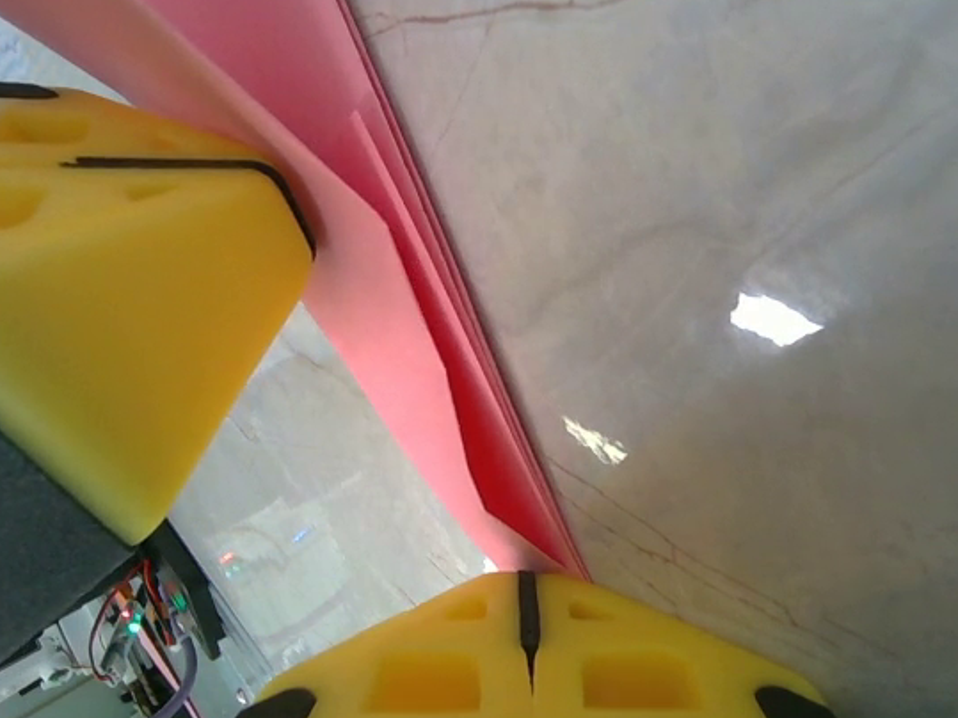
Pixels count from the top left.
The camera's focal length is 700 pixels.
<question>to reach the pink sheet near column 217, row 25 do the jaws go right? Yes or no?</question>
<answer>no</answer>
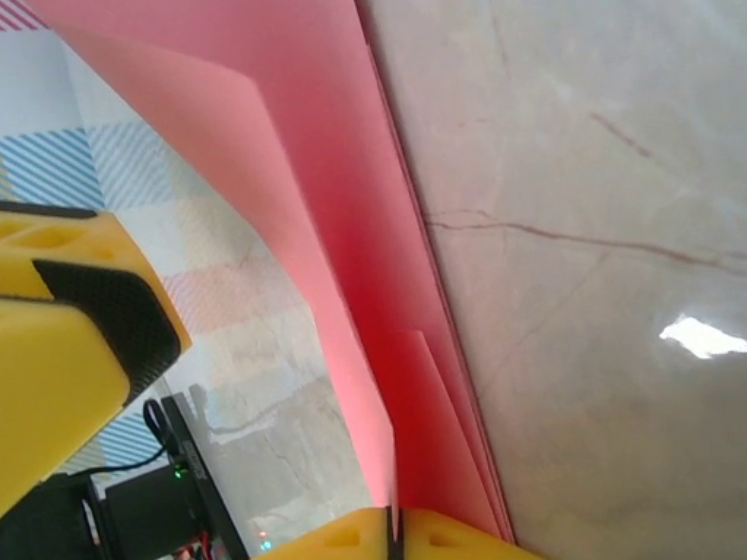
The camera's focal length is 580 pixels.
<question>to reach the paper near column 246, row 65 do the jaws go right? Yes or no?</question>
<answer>no</answer>
